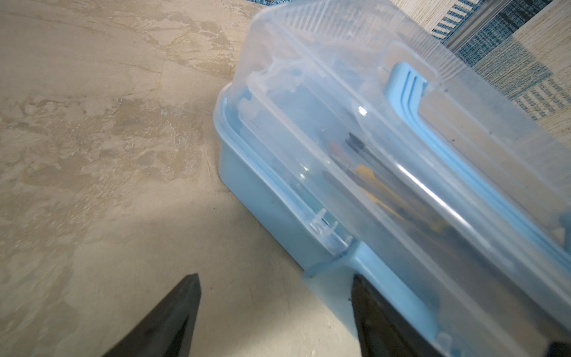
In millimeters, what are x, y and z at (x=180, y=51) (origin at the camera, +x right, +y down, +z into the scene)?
(-110, -132, 236)

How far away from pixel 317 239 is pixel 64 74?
25.0 centimetres

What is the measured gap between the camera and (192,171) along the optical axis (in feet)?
0.579

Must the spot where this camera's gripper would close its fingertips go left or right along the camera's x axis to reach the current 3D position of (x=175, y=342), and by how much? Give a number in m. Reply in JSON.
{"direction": "left", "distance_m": 0.039}

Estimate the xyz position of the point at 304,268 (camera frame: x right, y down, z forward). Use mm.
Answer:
(24, 72, 160)

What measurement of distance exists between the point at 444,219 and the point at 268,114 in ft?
0.285

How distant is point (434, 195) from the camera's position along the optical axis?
2.95 inches

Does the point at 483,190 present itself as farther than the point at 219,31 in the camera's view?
No

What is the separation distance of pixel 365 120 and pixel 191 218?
14.0 centimetres

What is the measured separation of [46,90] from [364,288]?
266 millimetres

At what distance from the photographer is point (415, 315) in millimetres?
89

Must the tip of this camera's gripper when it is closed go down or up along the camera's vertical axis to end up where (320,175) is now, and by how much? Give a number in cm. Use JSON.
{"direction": "up", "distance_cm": 5.0}

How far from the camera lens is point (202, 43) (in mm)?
254

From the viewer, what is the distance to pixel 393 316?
2.64 inches

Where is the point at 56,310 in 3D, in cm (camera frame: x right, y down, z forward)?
(-12.5, 7.5, 11.5)

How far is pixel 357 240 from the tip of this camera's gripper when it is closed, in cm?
4.7

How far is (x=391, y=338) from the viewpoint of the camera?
6.4 cm

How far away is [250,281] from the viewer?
0.502 feet

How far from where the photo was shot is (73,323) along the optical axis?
0.115m

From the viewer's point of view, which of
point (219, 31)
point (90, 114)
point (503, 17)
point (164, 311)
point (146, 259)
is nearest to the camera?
point (164, 311)

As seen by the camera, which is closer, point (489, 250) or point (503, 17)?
point (489, 250)

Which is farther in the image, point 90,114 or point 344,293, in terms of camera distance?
point 90,114

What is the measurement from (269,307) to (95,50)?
277 mm

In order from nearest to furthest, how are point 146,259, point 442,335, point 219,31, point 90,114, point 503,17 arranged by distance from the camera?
point 442,335, point 146,259, point 90,114, point 219,31, point 503,17

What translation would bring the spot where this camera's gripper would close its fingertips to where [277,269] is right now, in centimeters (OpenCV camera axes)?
(0.3, 2.3, 6.9)

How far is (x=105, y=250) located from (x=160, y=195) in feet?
0.154

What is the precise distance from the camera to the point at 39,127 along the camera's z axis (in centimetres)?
15.3
